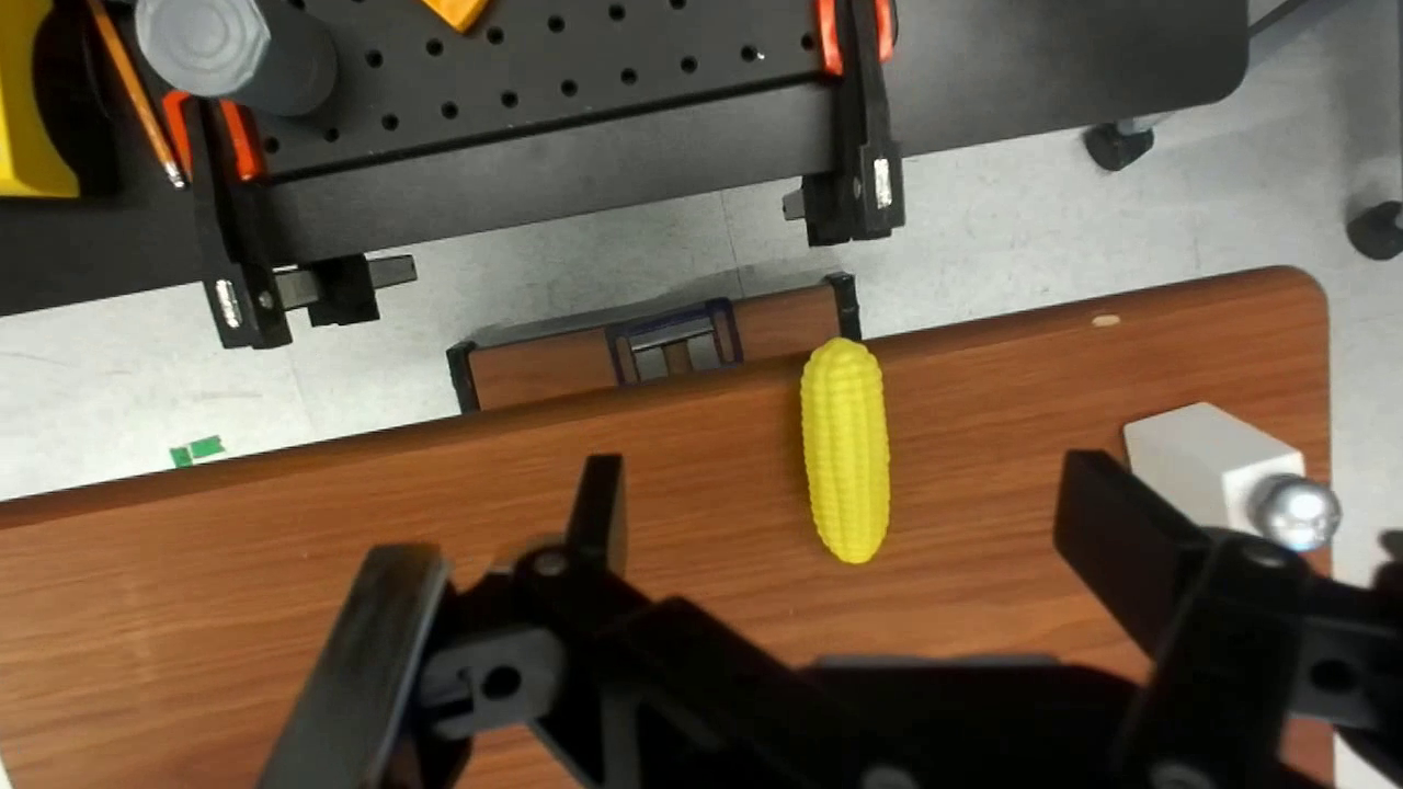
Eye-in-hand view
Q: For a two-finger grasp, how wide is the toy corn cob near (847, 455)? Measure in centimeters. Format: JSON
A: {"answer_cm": 3.3}
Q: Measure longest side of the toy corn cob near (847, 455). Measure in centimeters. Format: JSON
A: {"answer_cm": 9.3}
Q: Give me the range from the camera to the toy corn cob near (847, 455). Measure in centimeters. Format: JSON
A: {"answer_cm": 31.1}
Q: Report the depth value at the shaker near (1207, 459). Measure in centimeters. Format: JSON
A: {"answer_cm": 29.4}
